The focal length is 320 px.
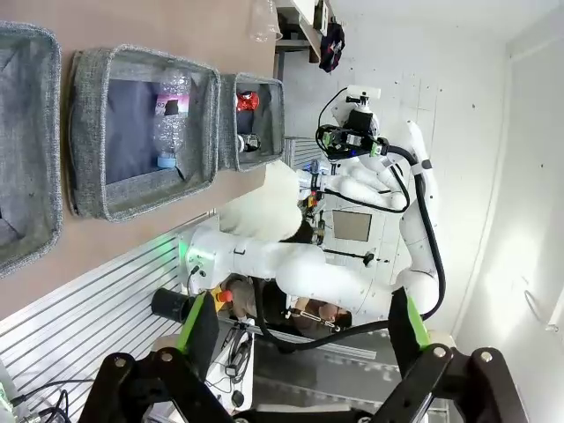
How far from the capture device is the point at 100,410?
7.7cm

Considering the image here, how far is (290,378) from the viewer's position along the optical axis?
3.522 metres

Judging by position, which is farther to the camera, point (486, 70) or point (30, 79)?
point (486, 70)

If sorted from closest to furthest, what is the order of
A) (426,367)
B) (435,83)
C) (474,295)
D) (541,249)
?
(426,367) → (541,249) → (435,83) → (474,295)

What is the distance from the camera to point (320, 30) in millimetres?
1984

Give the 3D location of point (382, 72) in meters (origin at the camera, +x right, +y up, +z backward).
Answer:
(1.068, 1.592, -3.185)

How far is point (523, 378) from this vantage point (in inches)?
69.78

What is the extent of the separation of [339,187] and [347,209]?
94.8cm

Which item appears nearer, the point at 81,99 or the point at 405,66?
the point at 81,99

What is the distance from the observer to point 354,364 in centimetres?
359.4

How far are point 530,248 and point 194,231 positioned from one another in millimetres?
2624

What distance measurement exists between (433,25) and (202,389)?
3878 millimetres

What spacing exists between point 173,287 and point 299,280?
0.372 meters

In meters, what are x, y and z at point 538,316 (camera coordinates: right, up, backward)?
(1.880, -0.746, -1.759)

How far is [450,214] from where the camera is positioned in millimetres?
3349

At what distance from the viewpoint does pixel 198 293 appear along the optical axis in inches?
39.22

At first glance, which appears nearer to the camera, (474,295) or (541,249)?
(541,249)

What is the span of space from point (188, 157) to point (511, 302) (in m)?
2.957

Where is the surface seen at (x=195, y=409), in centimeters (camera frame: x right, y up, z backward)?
(-2.7, -5.8, -8.2)

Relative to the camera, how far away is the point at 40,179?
0.268m

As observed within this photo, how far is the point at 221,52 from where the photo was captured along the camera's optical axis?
2.149ft

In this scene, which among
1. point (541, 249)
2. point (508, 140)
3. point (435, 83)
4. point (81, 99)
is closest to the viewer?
point (81, 99)

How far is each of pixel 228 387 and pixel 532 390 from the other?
7.251ft
